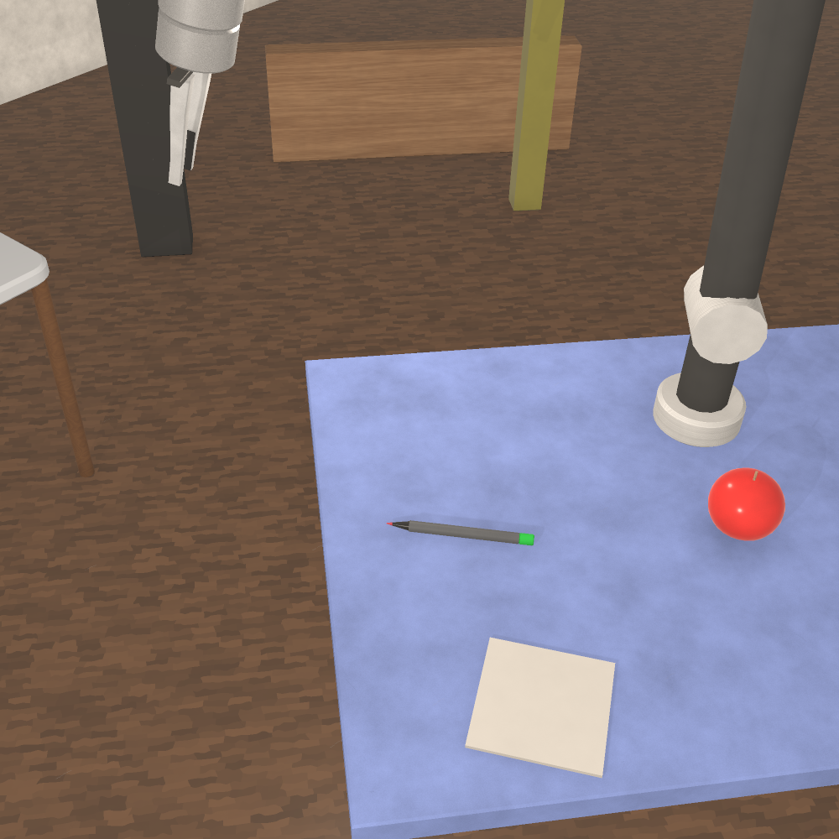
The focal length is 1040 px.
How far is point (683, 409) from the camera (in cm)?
110.0
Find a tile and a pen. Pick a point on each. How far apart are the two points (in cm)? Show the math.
Tile: pixel (543, 707), depth: about 85.5 cm
Pen: pixel (466, 532), depth: about 99.3 cm
Difference in the image plane: about 14.2 cm
Depth difference = 99.3 - 85.5 = 13.8 cm
Distance = sqrt(difference in the image plane^2 + depth difference^2) = sqrt(14.2^2 + 13.8^2) = 19.8 cm
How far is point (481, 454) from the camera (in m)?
1.09
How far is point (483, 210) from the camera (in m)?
2.75
